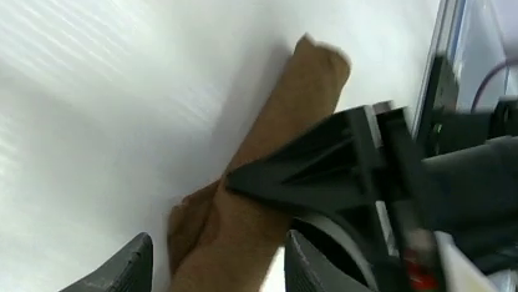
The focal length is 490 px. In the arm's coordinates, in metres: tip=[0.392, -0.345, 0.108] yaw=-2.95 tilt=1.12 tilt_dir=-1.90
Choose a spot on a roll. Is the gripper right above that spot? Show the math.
Roll: pixel (293, 114)
Spot straight below the gripper: (58, 225)
Offset right in the picture ≈ 0.146 m
Offset up in the picture ≈ 0.062 m
Picture right, in the arm's axes = (cos(yaw), sin(yaw)) = (cos(-2.95), sin(-2.95)) = (-0.982, -0.190)
Picture up, in the arm's axes = (-sin(yaw), cos(yaw)) = (0.190, -0.982)
Move = offset right * picture right + offset up * picture up = 0.146 * (-0.982, -0.190) + 0.062 * (0.190, -0.982) = (-0.132, -0.089) m
New position = tip + move = (0.392, -0.345) + (-0.132, -0.089) = (0.260, -0.434) m
Distance to move = sqrt((-0.132)^2 + (-0.089)^2) = 0.159 m
Lined up (within 0.02 m)? 0.159 >= 0.02, so no
